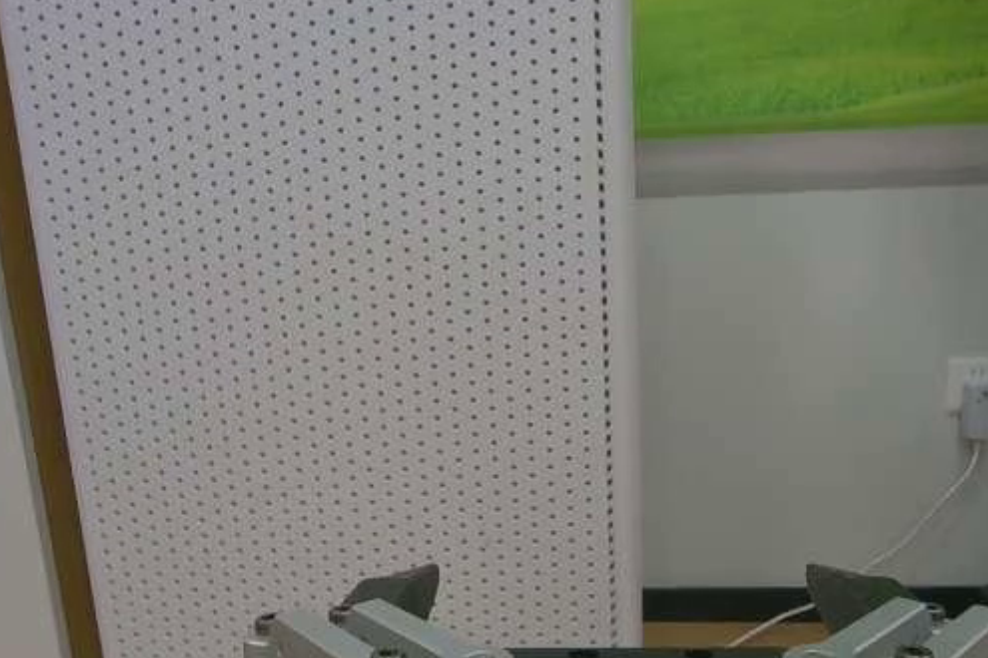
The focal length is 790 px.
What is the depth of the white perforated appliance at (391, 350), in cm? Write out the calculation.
Real size ≈ 54.1 cm
Edge pixels: (57, 360), (632, 344)
Size in the image = √((632 - 57)² + (360 - 344)²) = 575 px
Distance = focal length · real size / size in the image = 790 · 54.1 / 575 = 74.3 cm
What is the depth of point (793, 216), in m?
1.163
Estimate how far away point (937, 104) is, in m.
1.118
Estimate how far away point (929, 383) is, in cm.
119.9
